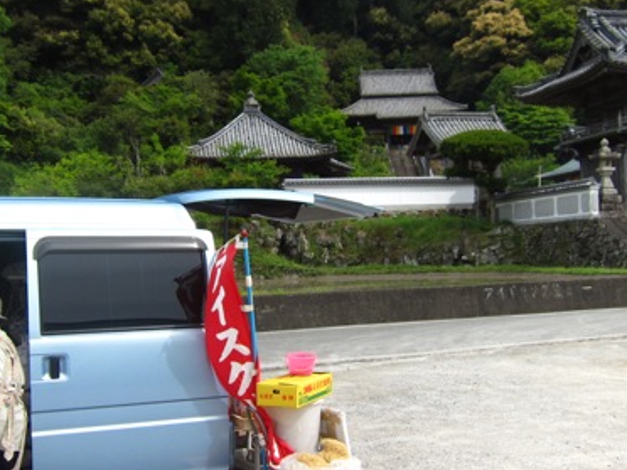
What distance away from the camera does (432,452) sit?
6717mm

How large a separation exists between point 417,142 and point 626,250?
2129 centimetres

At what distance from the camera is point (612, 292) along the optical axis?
19.3 metres

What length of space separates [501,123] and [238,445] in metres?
41.0

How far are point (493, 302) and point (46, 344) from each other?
49.4 ft

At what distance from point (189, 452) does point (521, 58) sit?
182 ft

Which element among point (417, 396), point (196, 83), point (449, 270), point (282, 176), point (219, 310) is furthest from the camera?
point (196, 83)

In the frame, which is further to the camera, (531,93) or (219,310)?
(531,93)

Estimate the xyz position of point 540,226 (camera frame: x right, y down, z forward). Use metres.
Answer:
(8.58, -0.32, 30.25)

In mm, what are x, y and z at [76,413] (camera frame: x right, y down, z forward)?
(-1392, 1049, 4577)

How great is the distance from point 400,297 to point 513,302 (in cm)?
294

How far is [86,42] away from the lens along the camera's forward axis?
149ft

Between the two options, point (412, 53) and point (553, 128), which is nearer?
point (553, 128)

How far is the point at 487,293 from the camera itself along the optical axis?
60.3 ft

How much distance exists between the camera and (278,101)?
44.9 m

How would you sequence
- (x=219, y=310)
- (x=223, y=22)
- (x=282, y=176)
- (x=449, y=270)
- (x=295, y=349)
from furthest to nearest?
1. (x=223, y=22)
2. (x=282, y=176)
3. (x=449, y=270)
4. (x=295, y=349)
5. (x=219, y=310)

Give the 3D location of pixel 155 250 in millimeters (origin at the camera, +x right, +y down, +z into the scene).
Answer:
(-994, 95, 4928)

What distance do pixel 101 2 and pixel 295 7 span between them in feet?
76.5

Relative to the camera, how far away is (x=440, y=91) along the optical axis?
6251 cm

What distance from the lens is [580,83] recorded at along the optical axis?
32354mm

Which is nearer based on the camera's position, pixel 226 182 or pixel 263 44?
pixel 226 182

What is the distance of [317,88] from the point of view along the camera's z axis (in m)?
48.2

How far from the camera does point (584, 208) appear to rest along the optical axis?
28.5 metres
